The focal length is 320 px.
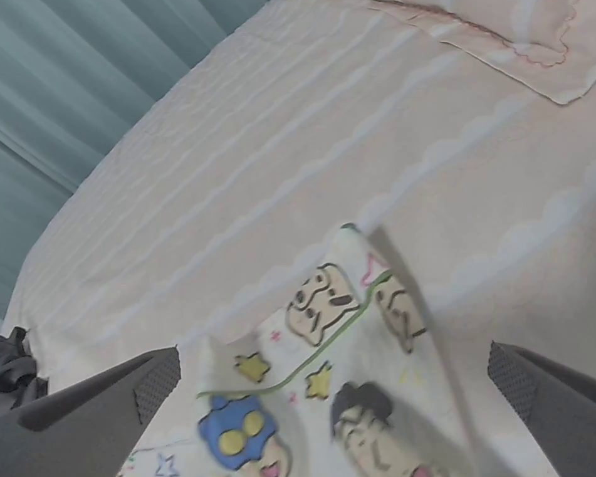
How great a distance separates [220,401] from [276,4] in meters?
0.85

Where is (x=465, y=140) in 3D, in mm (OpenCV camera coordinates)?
(106, -60, 182)

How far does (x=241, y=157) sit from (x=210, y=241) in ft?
0.35

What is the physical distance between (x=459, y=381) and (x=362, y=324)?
0.189 feet

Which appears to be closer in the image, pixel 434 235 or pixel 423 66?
pixel 434 235

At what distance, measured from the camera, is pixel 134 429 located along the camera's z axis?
0.07 meters

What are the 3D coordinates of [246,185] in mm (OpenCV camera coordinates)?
(-52, -52, 321)

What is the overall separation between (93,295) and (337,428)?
1.482 ft

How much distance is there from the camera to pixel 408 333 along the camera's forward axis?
140mm

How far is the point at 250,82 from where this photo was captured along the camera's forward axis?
1.560 ft

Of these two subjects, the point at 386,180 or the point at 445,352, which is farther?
the point at 386,180

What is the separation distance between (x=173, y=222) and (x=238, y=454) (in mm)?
298

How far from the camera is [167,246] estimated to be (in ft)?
1.20

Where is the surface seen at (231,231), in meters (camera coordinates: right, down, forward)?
(-0.061, -0.006, 0.297)

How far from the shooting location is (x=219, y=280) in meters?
0.27

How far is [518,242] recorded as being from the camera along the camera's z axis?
13.8cm

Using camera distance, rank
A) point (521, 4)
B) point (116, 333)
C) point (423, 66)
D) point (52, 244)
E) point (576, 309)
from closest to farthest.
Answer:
point (576, 309) < point (521, 4) < point (423, 66) < point (116, 333) < point (52, 244)

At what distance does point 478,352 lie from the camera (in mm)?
128

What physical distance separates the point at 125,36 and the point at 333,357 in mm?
1336

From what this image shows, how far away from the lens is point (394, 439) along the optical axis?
0.12 meters

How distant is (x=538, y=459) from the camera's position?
8.5cm

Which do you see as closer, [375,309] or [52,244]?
[375,309]

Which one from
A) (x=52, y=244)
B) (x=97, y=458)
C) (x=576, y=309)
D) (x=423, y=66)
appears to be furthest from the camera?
(x=52, y=244)
